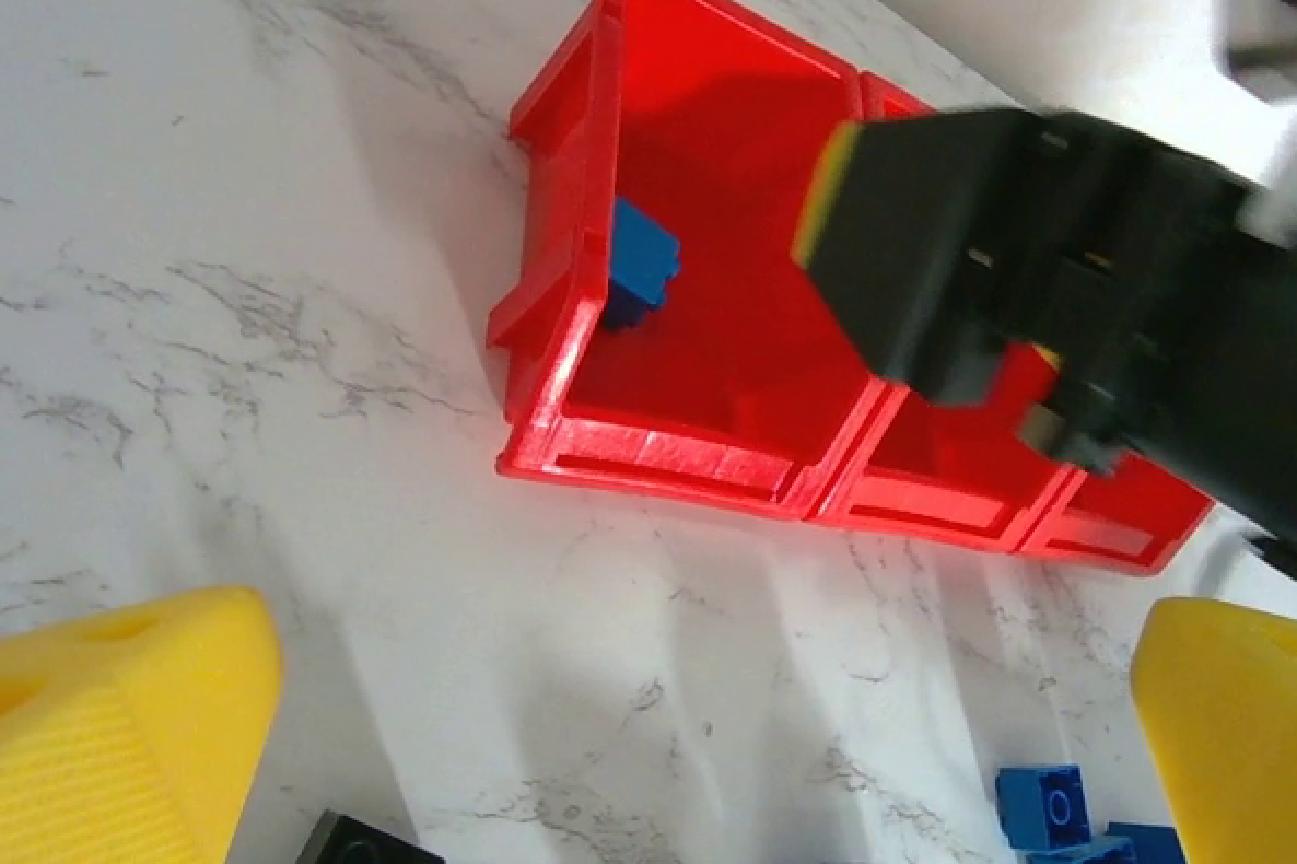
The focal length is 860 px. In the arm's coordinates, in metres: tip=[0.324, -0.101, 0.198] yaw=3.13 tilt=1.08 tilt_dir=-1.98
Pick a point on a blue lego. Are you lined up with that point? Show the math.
Blue lego: pixel (1042, 806)
Where the gripper would land, going straight down: (312, 704)
Offset right in the picture ≈ 0.288 m
Offset up in the picture ≈ -0.028 m
Picture right, in the arm's axes = (cos(yaw), sin(yaw)) = (cos(3.13), sin(3.13)) = (-1.000, 0.012)
Picture up, in the arm's axes = (-sin(yaw), cos(yaw)) = (-0.012, -1.000)
Move = offset right × picture right + offset up × picture up = 0.288 × (-1.000, 0.012) + (-0.028) × (-0.012, -1.000) = (-0.288, 0.031) m
Target = tip + move = (0.324, -0.101) + (-0.288, 0.031) = (0.036, -0.070) m
Length of the move = √((-0.288)² + 0.031²) = 0.290 m
Lined up (within 0.02 m)? 0.290 ≥ 0.02, so no
